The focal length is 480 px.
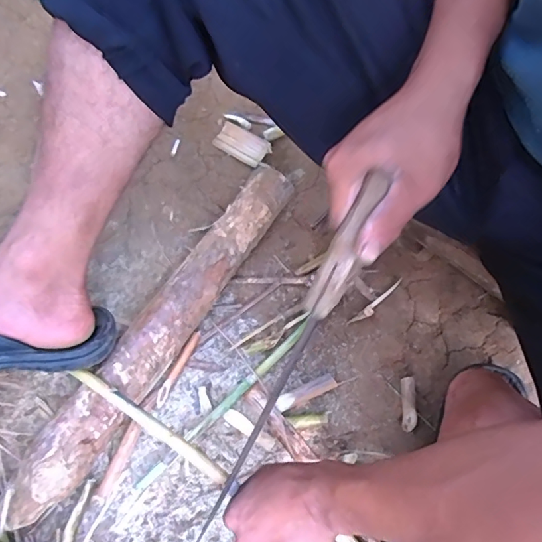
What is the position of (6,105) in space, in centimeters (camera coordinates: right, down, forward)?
(-42.3, -26.5, 76.6)

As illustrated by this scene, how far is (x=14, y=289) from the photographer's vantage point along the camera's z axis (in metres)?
0.467

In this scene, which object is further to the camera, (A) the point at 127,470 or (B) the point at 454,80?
(A) the point at 127,470

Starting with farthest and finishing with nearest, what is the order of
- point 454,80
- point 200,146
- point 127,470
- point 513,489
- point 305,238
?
point 200,146 > point 305,238 > point 127,470 > point 454,80 > point 513,489

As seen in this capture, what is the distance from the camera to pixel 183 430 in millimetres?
550

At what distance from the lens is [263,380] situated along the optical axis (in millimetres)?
572

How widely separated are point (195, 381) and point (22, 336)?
19.7 centimetres

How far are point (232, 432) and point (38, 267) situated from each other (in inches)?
10.88

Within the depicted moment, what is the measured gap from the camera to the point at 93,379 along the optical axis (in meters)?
0.515

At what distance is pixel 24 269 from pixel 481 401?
18.52 inches

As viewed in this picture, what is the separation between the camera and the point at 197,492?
20.52 inches

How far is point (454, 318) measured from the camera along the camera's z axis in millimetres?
607

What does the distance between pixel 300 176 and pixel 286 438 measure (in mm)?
375

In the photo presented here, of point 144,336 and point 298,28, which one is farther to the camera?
point 144,336

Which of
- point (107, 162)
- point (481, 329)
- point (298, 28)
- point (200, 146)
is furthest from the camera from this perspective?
point (200, 146)

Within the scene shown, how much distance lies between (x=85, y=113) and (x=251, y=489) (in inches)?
14.87

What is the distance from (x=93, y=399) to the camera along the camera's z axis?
513 millimetres

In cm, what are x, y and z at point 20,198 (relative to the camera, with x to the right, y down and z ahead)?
(-35.7, -10.3, 68.0)

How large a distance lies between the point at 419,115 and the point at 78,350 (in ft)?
1.326

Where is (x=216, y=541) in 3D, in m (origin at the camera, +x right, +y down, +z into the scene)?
(-0.058, 0.287, 0.502)

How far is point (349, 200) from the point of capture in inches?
12.75

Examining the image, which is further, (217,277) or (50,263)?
(217,277)

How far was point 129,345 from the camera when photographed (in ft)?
1.761
